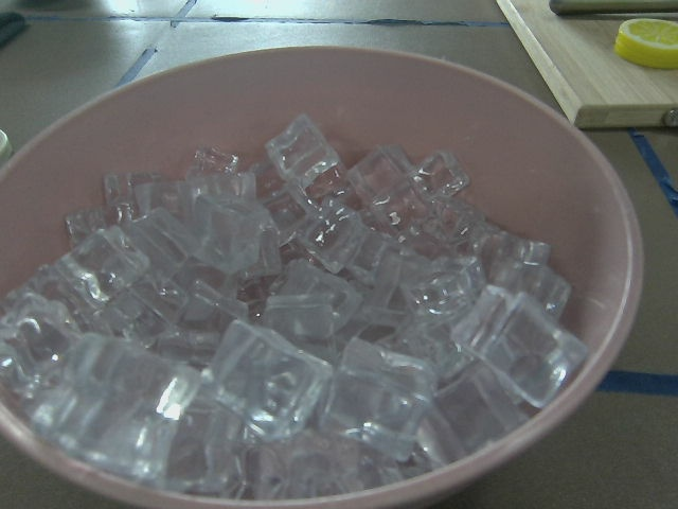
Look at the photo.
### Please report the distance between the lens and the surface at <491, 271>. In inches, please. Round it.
Roughly 7 inches.

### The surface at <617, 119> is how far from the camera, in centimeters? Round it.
The depth is 35 centimeters.

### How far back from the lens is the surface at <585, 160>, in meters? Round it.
That's 0.17 meters.

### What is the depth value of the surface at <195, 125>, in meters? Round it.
Roughly 0.22 meters.

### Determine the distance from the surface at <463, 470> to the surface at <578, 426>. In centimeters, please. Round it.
My estimate is 14 centimeters.

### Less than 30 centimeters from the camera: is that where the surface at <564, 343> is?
Yes.

